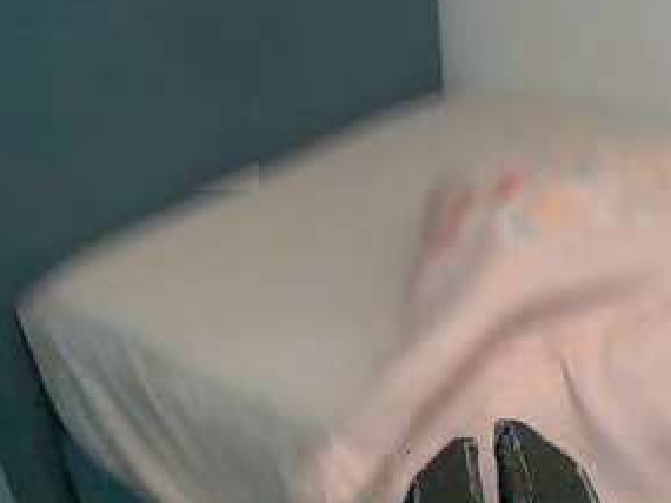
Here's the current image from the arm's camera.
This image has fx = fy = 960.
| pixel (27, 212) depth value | 40.8 inches |
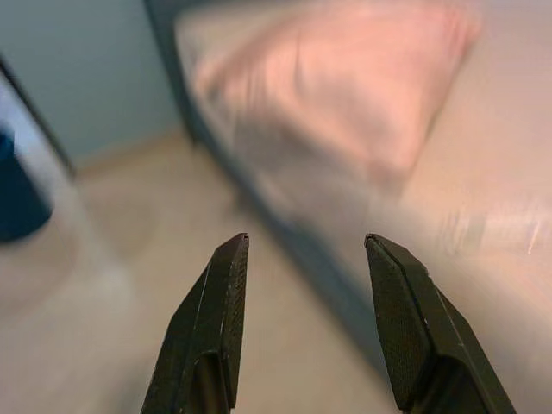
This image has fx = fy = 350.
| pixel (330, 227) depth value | 22.2 inches |
